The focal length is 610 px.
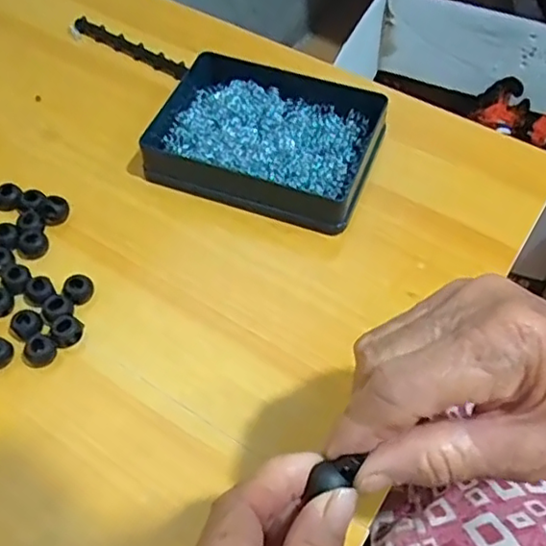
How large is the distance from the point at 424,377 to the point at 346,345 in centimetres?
15.4

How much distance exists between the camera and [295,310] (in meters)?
0.37

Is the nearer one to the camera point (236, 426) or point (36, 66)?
point (236, 426)

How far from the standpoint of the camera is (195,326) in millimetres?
362

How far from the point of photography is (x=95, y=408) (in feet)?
1.10

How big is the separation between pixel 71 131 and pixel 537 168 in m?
0.34

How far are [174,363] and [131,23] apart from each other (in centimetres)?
32.3

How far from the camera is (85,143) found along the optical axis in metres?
0.45

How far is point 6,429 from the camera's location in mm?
327

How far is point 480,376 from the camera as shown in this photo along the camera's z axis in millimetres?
198

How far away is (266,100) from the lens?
44.2 centimetres

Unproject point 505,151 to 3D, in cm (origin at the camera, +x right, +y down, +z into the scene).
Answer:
(16.6, -8.7, 44.1)

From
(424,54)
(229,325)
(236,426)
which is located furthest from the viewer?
(424,54)

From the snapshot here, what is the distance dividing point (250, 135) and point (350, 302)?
0.446ft

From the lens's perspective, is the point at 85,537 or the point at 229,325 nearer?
the point at 85,537

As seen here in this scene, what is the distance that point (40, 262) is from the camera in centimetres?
38.8

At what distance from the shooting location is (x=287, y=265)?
15.17 inches

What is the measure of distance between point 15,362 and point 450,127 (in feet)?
1.10

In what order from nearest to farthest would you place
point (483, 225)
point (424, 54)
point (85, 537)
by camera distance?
point (85, 537) < point (483, 225) < point (424, 54)

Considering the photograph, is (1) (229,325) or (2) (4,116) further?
(2) (4,116)

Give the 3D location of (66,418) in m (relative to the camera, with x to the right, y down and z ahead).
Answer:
(-0.113, 0.080, 0.330)

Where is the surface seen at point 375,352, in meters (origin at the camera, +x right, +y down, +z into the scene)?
(0.037, 0.029, 0.223)

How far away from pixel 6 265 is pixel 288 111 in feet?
0.72
